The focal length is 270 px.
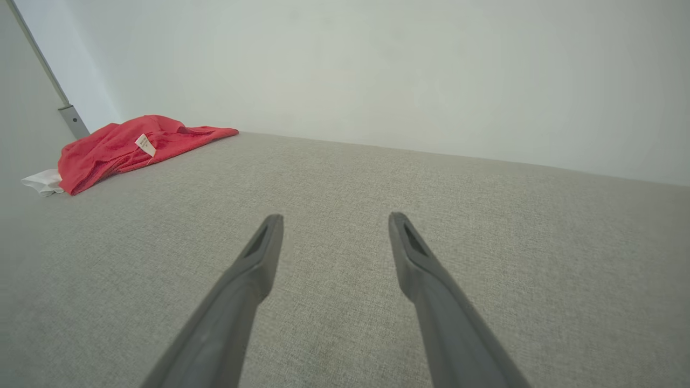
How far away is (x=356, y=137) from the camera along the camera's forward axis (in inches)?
24.00

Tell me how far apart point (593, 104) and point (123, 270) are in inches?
26.41

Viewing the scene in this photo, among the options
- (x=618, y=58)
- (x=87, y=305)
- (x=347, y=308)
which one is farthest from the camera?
(x=618, y=58)

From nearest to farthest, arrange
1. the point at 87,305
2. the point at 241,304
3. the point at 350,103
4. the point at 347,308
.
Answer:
the point at 241,304 → the point at 347,308 → the point at 87,305 → the point at 350,103

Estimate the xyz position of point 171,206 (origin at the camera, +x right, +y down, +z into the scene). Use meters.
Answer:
(-0.209, -0.009, 0.314)

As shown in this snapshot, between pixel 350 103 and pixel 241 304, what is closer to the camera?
pixel 241 304

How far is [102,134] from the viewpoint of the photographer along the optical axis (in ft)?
1.435

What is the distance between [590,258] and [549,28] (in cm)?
38.5

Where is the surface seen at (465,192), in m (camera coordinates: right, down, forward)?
(0.130, -0.023, 0.283)

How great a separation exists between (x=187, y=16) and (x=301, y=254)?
723mm

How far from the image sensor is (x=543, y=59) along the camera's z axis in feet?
1.322

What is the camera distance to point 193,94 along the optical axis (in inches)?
29.05

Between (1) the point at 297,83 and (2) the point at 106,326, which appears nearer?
(2) the point at 106,326

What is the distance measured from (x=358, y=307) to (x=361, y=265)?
36 mm

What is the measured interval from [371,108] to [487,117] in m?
0.226

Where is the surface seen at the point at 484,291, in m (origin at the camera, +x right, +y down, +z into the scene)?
(0.098, 0.055, 0.182)

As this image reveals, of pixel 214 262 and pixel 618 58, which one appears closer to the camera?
pixel 214 262

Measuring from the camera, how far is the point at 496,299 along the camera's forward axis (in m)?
0.176

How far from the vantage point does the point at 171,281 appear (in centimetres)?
22.3

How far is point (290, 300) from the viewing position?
0.194m

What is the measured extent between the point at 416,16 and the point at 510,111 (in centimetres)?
23.1

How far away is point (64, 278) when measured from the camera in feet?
0.809

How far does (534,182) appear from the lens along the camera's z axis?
291 mm
